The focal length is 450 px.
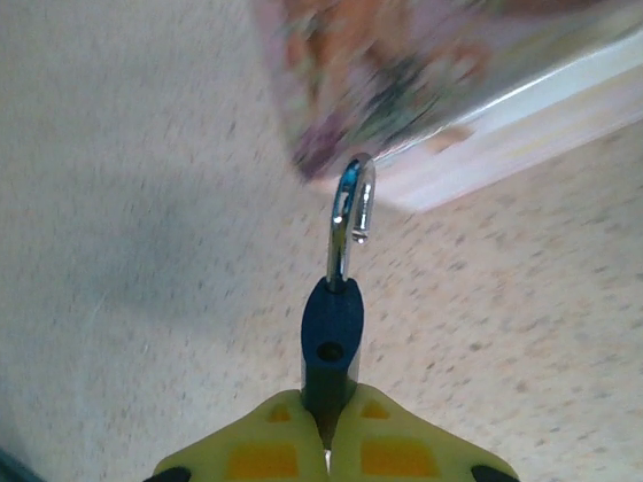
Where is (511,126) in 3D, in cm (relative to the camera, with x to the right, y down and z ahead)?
(5.8, -3.5, 13.7)

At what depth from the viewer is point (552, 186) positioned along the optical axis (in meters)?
0.188

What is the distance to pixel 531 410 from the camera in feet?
0.605

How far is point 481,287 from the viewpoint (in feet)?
0.654

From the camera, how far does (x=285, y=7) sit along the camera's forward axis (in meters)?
0.160

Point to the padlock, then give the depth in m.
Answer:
[332,326], 0.080 m

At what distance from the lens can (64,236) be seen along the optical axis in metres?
0.391

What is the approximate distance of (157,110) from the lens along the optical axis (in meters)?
0.333

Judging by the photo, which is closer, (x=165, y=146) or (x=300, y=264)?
(x=300, y=264)

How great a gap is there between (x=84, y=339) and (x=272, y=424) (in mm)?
344

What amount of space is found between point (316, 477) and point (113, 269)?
13.02 inches

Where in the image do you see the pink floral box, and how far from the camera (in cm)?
[435, 51], 12.9 cm

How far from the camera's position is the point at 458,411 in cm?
20.0

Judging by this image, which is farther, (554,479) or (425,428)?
(554,479)

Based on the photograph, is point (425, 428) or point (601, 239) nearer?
point (425, 428)

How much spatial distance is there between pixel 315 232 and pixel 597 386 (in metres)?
0.149

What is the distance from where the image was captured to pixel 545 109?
132 mm

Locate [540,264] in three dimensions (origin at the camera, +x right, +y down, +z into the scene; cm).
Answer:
(9.2, 1.0, 18.8)

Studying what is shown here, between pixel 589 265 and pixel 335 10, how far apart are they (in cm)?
13.7
